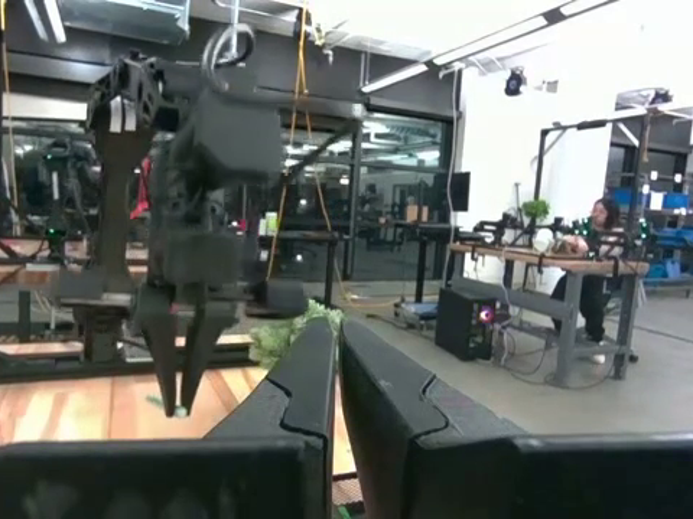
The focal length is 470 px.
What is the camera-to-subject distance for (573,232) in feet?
11.469

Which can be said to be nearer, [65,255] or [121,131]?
[121,131]

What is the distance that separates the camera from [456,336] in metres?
3.567

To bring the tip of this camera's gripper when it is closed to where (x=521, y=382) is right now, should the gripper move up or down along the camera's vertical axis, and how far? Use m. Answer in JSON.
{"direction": "down", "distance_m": 0.793}

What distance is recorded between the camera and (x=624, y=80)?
515.8 cm

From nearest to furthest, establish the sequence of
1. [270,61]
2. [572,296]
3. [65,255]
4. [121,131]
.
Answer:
[121,131], [65,255], [572,296], [270,61]

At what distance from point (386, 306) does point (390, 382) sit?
15.947 ft

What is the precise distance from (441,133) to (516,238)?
2347mm

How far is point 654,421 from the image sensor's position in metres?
2.794

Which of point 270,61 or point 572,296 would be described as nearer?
point 572,296

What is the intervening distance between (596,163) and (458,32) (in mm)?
1857

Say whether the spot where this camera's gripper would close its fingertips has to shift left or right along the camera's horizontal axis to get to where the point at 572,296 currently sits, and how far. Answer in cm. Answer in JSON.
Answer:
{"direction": "right", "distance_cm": 147.2}

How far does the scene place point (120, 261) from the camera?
2.050ft

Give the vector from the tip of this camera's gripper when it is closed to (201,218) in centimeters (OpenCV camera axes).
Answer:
(-10.6, -4.8, 22.4)

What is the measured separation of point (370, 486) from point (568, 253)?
11.821ft

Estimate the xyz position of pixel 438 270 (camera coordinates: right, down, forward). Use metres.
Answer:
(0.962, 0.114, 5.140)

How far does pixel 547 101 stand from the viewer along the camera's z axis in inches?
208.58

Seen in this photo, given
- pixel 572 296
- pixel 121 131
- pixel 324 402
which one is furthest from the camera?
pixel 572 296

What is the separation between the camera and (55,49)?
159.01 inches

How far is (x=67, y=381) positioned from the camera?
64.2 cm

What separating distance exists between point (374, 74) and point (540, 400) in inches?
154.12

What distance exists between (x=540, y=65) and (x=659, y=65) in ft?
3.628

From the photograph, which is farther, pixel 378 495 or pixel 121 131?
pixel 121 131

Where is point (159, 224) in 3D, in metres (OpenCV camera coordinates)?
(-0.139, -0.026, 0.336)

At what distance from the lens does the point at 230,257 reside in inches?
11.89

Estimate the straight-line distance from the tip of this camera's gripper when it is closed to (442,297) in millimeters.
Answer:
3710

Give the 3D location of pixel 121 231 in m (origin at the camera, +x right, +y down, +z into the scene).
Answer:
(-0.306, -0.038, 0.612)
